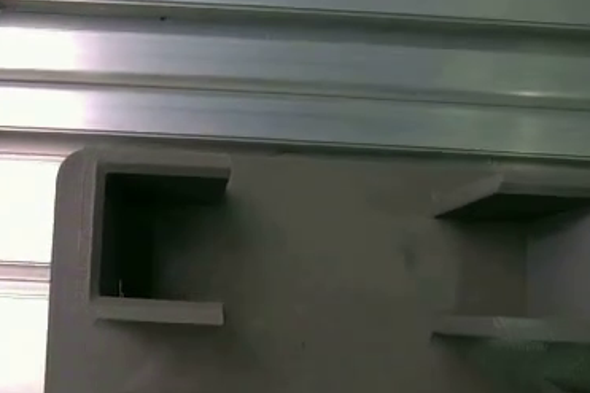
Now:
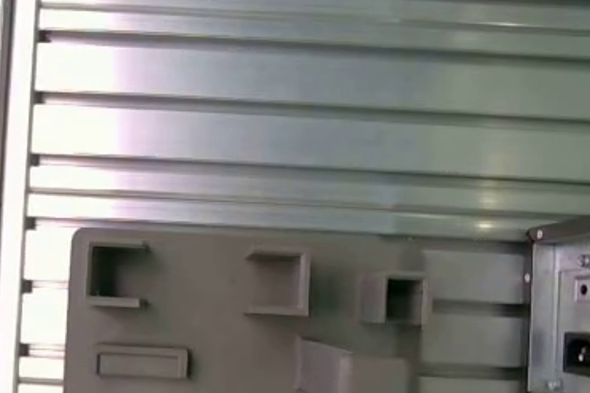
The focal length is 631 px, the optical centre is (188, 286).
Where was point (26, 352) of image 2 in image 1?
out of view
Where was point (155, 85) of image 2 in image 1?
out of view
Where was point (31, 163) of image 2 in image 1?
out of view
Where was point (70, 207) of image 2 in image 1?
[54, 111]
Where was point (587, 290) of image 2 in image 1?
out of view
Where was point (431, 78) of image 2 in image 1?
out of view
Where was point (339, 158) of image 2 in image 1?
out of view
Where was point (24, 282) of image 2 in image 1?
out of view
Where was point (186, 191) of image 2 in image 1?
[297, 77]
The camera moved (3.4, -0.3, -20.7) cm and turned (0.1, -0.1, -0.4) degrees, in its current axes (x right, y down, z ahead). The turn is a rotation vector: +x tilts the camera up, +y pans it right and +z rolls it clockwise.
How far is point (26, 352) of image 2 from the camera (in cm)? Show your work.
Match in image 1: out of view, so can't triangulate
Estimated depth ~ 39.6 cm
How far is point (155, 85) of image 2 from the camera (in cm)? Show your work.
Match in image 1: out of view, so can't triangulate
Estimated depth ~ 39.8 cm
